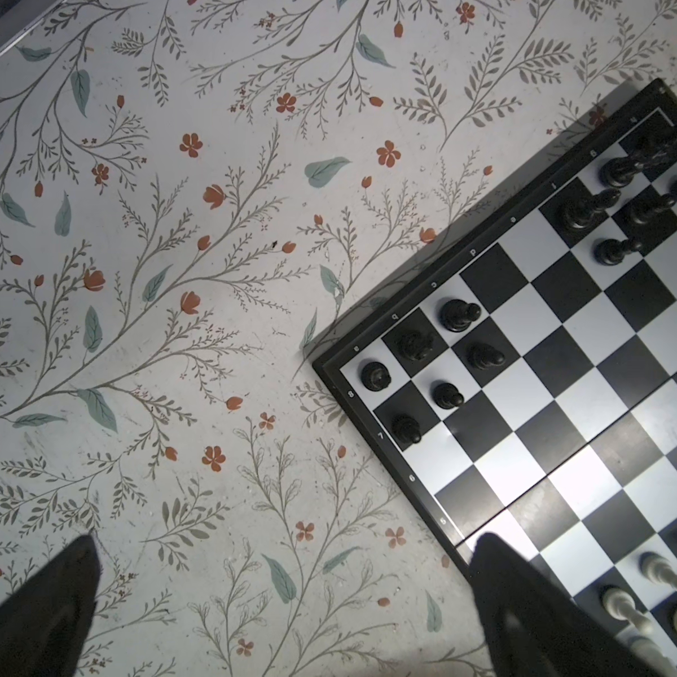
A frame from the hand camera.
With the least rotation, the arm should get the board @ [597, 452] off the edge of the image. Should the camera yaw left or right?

Left.

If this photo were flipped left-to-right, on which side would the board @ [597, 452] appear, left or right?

Left.

